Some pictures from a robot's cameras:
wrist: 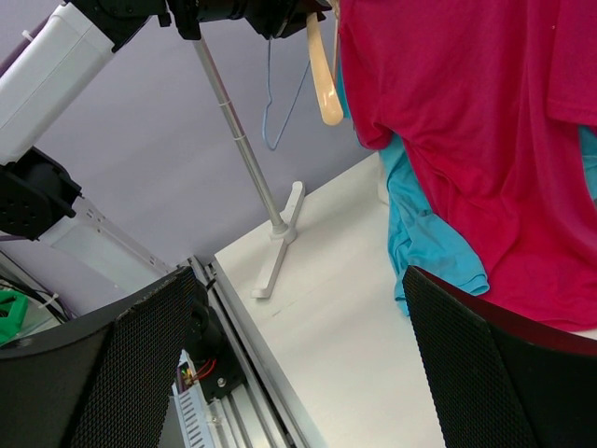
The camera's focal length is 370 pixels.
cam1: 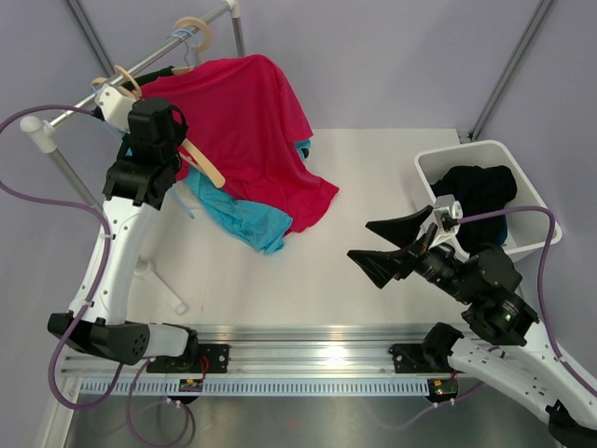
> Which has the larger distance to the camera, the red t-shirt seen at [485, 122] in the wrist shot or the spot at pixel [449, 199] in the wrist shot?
The spot at pixel [449, 199] in the wrist shot.
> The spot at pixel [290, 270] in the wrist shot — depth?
73.2 centimeters.
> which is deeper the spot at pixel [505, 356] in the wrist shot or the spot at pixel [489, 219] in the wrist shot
The spot at pixel [489, 219] in the wrist shot.
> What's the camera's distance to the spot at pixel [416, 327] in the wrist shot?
13.3 centimeters.
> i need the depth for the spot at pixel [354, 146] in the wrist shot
97.1 centimeters.
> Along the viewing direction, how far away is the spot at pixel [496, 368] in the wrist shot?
7.8 centimeters.
